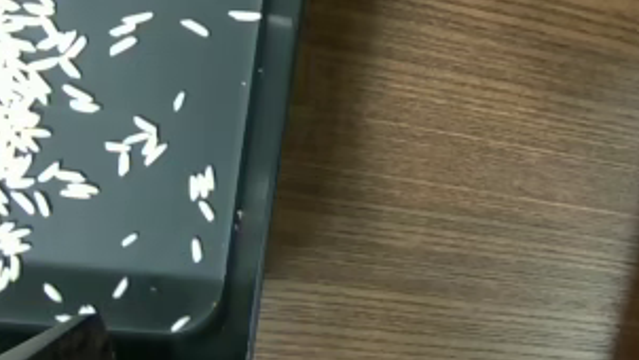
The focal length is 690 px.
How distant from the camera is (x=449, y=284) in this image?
198mm

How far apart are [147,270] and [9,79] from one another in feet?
0.188

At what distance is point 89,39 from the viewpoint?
17.2cm

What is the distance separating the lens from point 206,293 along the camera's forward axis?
0.195 meters

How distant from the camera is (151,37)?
17.2 centimetres

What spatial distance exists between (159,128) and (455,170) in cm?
7.7

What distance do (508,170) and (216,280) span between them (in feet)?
0.274

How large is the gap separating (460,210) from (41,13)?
11.5cm

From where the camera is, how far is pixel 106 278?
0.634 ft

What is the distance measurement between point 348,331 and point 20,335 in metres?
0.084

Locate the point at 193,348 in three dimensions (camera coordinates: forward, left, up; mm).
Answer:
(194, 31, -43)

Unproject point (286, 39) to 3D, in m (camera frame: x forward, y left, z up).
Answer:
(0.155, 0.007, 0.031)

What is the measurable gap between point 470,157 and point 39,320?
12.0 cm

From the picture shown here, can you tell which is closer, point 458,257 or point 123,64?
point 123,64

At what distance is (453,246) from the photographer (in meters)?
0.194

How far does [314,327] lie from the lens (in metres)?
0.202

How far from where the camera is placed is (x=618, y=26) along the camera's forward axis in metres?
0.172

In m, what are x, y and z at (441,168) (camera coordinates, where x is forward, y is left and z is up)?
(0.186, -0.033, 0.003)

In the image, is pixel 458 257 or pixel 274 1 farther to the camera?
pixel 458 257

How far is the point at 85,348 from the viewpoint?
98 millimetres
